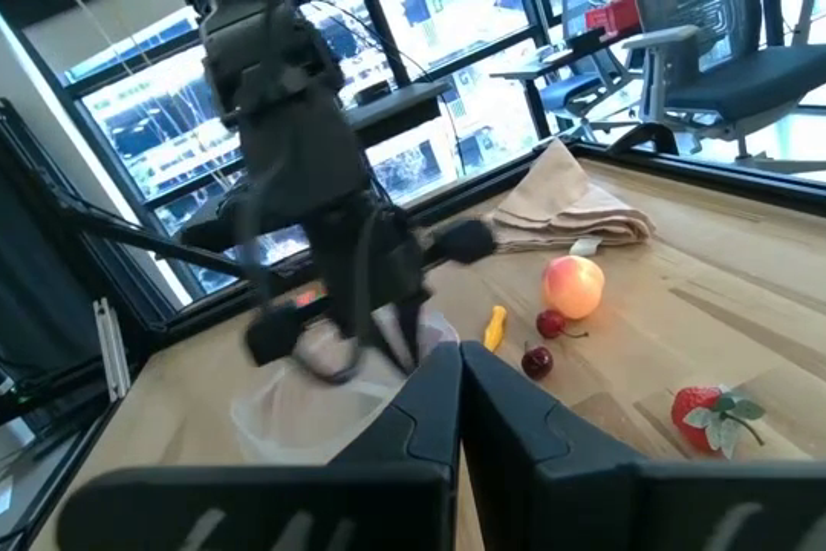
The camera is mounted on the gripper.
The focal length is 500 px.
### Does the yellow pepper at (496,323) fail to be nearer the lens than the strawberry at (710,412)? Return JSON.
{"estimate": "yes"}

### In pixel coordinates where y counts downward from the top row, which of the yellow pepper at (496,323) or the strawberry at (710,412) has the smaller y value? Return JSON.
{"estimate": "the yellow pepper"}

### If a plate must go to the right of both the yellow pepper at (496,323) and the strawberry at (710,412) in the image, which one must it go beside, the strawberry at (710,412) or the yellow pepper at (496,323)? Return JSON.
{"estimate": "the strawberry"}

